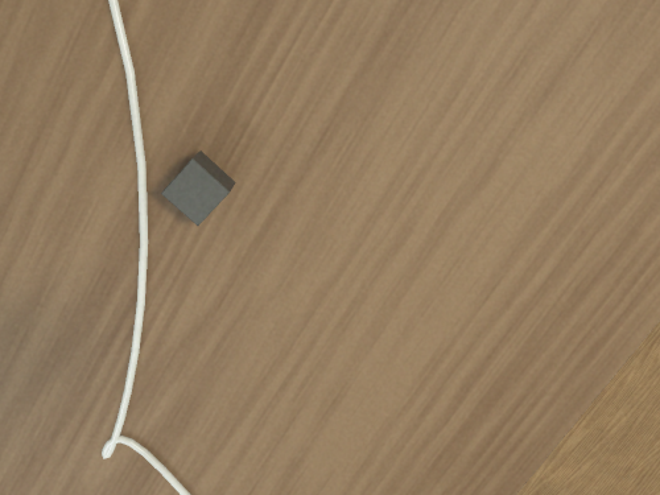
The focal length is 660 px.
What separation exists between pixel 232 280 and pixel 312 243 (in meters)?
0.05

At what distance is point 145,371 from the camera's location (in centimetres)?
40.6

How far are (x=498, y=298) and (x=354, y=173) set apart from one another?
0.379 ft

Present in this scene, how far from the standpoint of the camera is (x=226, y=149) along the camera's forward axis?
0.37 m

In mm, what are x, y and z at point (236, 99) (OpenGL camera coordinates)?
(-51, 80, -358)

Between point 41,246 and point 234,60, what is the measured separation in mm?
156

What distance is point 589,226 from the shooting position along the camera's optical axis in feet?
1.26

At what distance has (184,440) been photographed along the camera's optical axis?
0.42 m

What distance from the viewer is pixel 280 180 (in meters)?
0.37

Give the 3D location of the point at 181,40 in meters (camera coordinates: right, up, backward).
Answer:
(-0.079, 0.110, -0.349)

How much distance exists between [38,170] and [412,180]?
21.0cm

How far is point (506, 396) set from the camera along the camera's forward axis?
0.41 meters

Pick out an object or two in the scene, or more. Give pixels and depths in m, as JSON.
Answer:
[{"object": "block", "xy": [198, 188], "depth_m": 0.346}]

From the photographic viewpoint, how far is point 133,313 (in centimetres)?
39.4

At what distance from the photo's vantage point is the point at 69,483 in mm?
430

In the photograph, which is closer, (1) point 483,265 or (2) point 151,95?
(2) point 151,95
